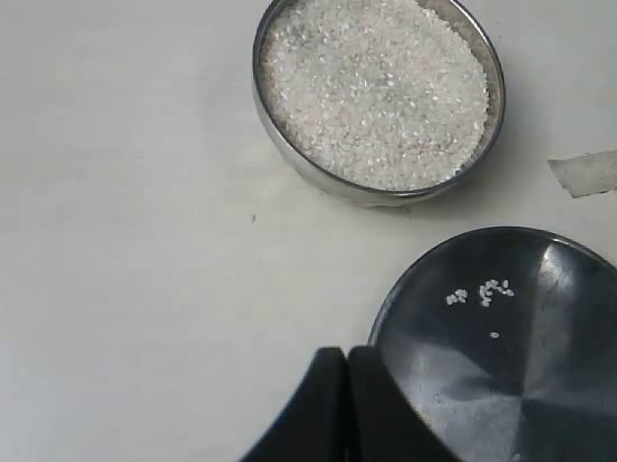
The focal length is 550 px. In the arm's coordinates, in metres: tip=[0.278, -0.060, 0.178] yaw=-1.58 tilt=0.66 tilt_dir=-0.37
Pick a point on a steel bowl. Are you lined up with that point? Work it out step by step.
Steel bowl: at (384, 198)
Going straight down, the gripper lands at: (251, 386)
Gap right in the picture: about 0.055 m
Gap up in the picture: about 0.091 m
Picture right, in the arm's axes = (cos(yaw), sin(yaw)) = (cos(-1.58), sin(-1.58)) = (-0.009, -1.000)
Picture up, in the arm's axes = (-sin(yaw), cos(yaw)) = (1.000, -0.009)
Move = gap right * picture right + gap up * picture up = 0.055 * (-0.009, -1.000) + 0.091 * (1.000, -0.009) = (0.091, -0.056) m
New position = tip + move = (0.278, -0.060) + (0.091, -0.056) = (0.369, -0.116) m
Length of the move = sqrt(0.091^2 + (-0.056)^2) = 0.107 m
Lined up (within 0.02 m)? 0.107 >= 0.02, so no
